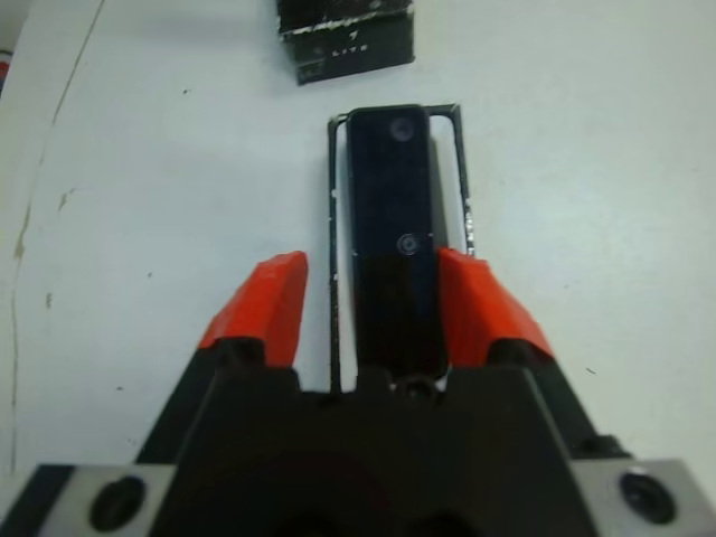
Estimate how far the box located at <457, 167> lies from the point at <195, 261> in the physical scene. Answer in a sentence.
The distance is about 0.112 meters.

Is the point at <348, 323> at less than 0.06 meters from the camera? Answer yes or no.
no

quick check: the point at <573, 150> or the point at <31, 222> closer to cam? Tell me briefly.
Should be the point at <573, 150>.

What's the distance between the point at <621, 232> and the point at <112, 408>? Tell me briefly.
Looks like 0.213 meters.

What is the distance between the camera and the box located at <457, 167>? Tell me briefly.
0.114 meters from the camera.

